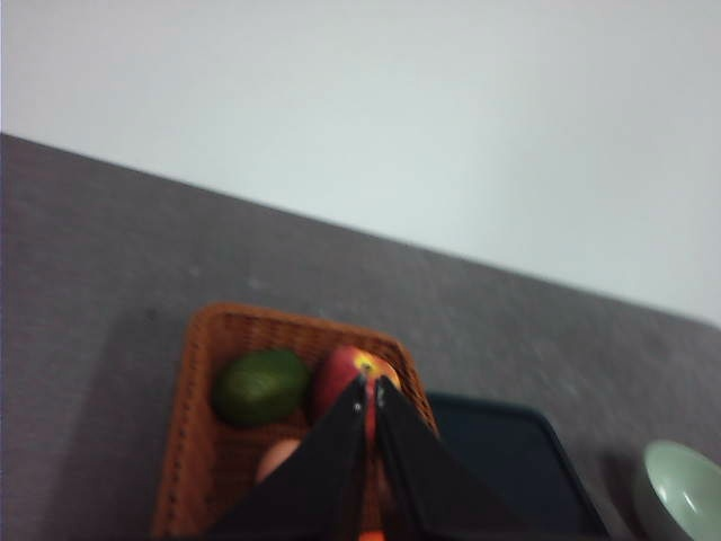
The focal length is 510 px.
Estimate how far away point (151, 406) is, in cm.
40.0
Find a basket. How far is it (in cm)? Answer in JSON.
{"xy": [211, 457], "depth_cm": 36.3}
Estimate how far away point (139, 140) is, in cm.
66.8
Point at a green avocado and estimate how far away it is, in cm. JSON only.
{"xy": [259, 389], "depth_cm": 37.7}
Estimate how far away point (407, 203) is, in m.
0.79
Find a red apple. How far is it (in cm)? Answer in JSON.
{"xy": [349, 361], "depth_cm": 40.9}
